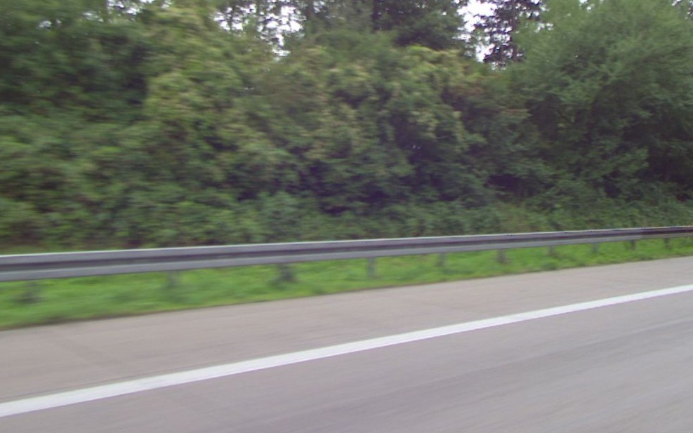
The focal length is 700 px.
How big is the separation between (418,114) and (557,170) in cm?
763

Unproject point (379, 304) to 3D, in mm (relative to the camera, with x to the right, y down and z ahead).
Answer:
(446, 1164, 9727)

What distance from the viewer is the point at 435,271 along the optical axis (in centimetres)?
1330

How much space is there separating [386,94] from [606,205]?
11.7 m

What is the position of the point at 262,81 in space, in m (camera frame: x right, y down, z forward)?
(-2.12, -3.29, 17.37)

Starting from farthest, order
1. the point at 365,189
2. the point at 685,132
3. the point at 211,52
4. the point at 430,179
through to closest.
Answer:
the point at 685,132 > the point at 430,179 > the point at 365,189 > the point at 211,52

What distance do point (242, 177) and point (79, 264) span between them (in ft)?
23.2

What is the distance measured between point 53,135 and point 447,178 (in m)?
14.3

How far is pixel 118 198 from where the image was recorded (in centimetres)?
1337

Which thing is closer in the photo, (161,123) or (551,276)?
(551,276)

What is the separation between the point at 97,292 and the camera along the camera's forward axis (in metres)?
9.51

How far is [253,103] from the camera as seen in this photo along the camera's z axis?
52.6ft

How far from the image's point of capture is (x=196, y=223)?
14.3m

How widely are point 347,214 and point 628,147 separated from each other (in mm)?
16385

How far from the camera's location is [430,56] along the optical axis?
22207 mm

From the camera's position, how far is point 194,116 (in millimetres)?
15216

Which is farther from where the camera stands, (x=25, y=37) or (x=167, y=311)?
(x=25, y=37)

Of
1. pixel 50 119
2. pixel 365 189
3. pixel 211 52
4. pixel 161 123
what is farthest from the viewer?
pixel 365 189

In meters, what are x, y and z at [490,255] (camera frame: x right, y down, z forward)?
(3.17, 0.82, 15.67)

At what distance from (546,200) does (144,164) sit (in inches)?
608

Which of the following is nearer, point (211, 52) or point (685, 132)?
point (211, 52)

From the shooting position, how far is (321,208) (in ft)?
57.5

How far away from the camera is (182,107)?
1485 centimetres
